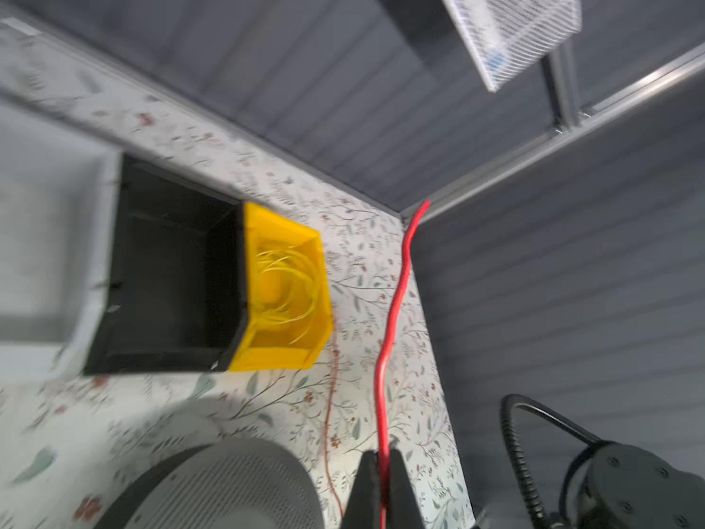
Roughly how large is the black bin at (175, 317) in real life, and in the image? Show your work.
Real size ≈ 17.9 cm
Edges: (161, 371), (196, 183)
Apparent size = √((196 - 161)² + (371 - 183)²) = 191 px
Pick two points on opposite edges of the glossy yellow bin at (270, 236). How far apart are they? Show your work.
Real size ≈ 18.1 cm
Edges: (279, 367), (292, 221)
Apparent size = √((292 - 279)² + (367 - 221)²) = 147 px
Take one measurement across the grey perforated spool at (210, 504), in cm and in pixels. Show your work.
Real size ≈ 16.9 cm
Edges: (138, 504), (319, 504)
Apparent size = 319 - 138 = 181 px
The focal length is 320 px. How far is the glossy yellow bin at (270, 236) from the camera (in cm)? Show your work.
Distance from the camera = focal length · real size / apparent size = 320 · 18.1 / 147 = 39.4 cm
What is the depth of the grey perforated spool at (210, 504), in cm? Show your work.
Distance from the camera = focal length · real size / apparent size = 320 · 16.9 / 181 = 29.9 cm
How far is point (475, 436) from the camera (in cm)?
78.9
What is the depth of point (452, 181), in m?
0.85
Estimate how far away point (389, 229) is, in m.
0.82
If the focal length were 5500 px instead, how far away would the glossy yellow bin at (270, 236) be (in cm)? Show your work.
Distance from the camera = focal length · real size / apparent size = 5500 · 18.1 / 147 = 677.2 cm
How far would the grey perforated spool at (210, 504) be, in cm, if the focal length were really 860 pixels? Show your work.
Distance from the camera = focal length · real size / apparent size = 860 · 16.9 / 181 = 80.3 cm
